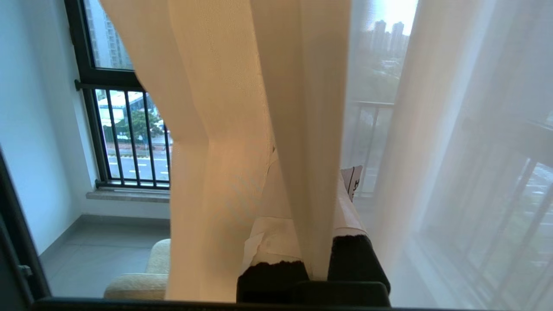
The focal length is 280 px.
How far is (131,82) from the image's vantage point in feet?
5.657

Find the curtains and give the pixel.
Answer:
(242, 107)
